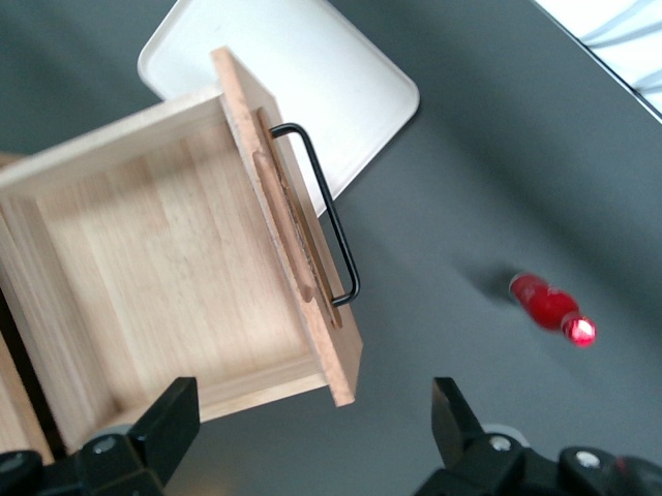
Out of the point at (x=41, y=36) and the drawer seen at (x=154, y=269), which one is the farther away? The point at (x=41, y=36)
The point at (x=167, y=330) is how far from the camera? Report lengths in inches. 17.5 in
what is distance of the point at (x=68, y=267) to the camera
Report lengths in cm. 44.7 cm
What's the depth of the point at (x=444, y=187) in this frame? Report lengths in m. 0.587 m
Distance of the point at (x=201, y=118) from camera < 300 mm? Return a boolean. False
